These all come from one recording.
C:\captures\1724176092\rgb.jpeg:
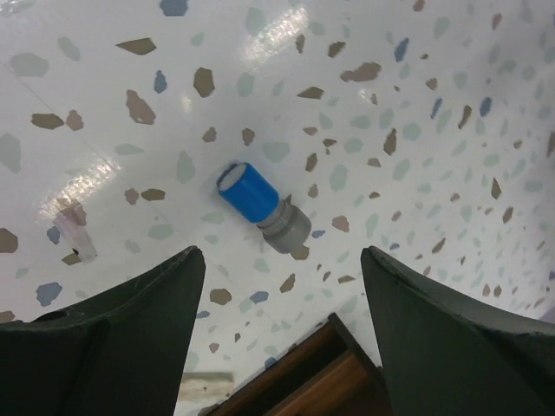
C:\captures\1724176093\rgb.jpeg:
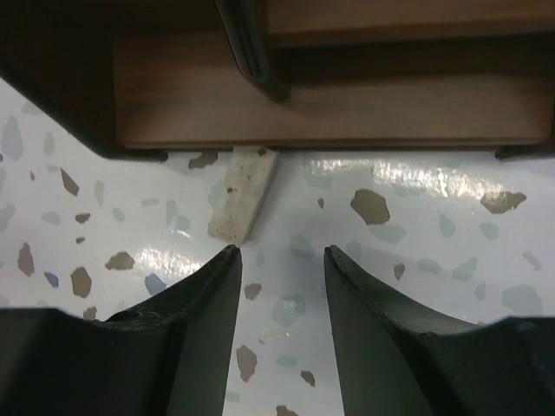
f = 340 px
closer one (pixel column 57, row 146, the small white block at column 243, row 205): The small white block at column 243, row 205.
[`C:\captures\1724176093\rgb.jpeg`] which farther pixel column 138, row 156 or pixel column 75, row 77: Pixel column 138, row 156.
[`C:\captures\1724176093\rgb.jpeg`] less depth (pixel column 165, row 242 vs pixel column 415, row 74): Pixel column 415, row 74.
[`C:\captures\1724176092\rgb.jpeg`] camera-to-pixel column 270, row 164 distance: 0.235 m.
